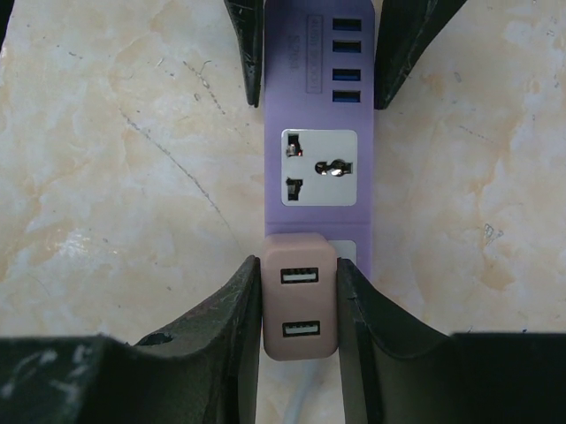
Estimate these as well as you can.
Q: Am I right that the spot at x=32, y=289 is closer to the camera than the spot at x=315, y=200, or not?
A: no
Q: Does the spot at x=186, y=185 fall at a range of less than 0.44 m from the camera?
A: yes
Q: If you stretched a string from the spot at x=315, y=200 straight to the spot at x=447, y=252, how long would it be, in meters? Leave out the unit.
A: 0.088
